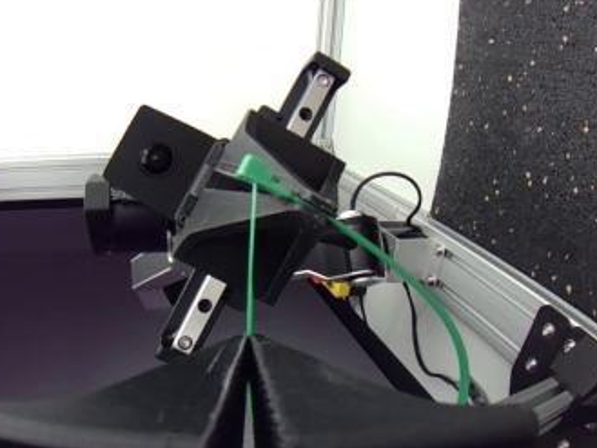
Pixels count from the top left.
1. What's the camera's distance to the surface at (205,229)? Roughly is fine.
146 mm
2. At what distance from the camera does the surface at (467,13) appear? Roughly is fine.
431 mm
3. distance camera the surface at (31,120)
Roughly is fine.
641 mm
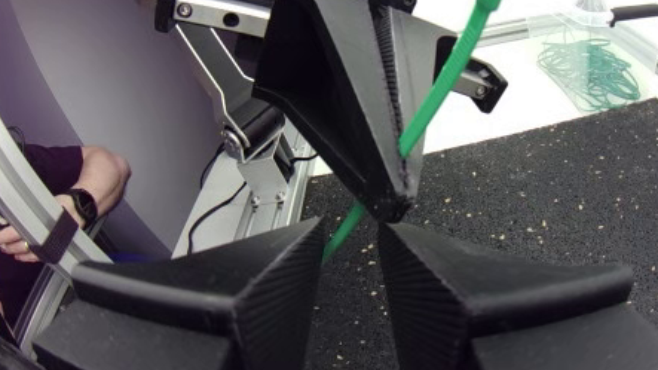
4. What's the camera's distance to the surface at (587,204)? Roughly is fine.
297 mm
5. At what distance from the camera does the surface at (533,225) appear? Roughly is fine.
313 mm
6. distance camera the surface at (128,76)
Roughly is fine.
1420 mm
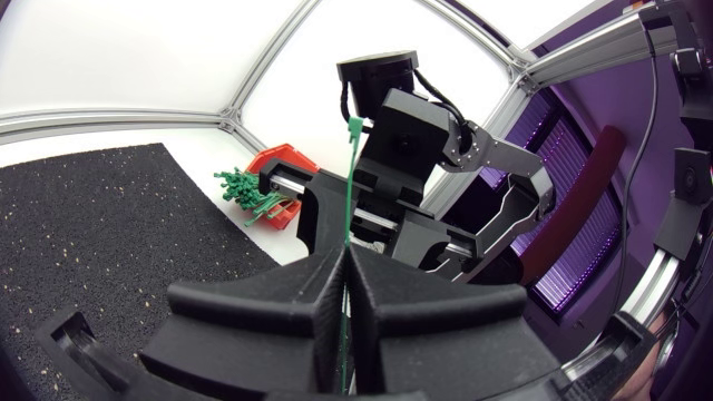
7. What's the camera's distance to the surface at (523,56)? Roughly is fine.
561 mm
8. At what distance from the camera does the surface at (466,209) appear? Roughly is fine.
1799 mm
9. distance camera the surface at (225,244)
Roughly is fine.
392 mm
